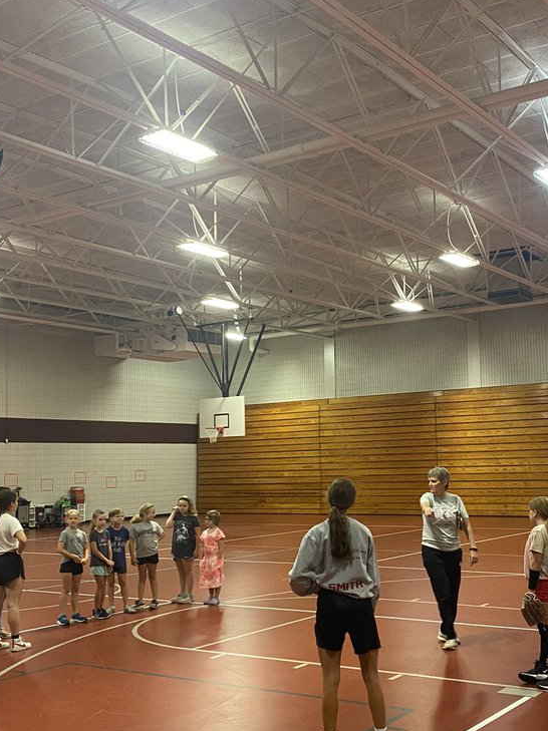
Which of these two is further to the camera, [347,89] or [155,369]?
[155,369]

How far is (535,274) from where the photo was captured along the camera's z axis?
27819 mm

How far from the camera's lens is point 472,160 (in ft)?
58.8

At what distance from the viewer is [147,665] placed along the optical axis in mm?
9213

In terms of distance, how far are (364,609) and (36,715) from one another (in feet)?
11.2

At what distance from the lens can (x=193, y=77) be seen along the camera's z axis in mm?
14151

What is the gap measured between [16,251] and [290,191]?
25.6ft

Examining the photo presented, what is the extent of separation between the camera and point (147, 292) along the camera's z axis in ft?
96.6

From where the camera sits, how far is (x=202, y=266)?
83.2ft

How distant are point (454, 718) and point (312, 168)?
12979 millimetres

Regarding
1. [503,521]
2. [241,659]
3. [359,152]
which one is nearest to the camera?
[241,659]

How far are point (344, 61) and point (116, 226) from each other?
37.6ft

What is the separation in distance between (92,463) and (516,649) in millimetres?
25307

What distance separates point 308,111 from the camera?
13124mm

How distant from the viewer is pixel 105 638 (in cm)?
1081

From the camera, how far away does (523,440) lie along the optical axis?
94.6ft

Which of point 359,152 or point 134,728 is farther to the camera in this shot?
point 359,152

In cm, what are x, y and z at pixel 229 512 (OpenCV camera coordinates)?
(-186, 623, 3586)

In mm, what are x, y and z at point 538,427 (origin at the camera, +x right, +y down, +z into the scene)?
(9122, 2145, 28557)

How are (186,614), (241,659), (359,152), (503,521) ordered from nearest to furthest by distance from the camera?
(241,659)
(186,614)
(359,152)
(503,521)

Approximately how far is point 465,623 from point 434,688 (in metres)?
3.30

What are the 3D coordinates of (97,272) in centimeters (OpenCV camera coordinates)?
(-484, -257, 2400)

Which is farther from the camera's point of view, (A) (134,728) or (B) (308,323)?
(B) (308,323)
